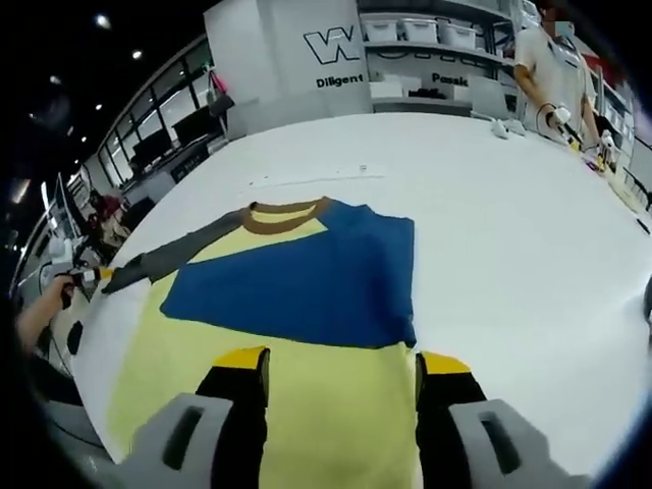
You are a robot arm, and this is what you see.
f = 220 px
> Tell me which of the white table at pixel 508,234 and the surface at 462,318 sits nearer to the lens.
The surface at 462,318.
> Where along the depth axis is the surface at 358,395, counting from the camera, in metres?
Roughly 0.127 metres.
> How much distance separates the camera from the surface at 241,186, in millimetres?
Roughly 406 millimetres.
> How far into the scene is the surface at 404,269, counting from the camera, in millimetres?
Roughly 184 millimetres.
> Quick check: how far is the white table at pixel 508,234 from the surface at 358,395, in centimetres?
Roughly 24.1 centimetres.
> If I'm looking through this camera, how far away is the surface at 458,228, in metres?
Roughly 0.221 metres.
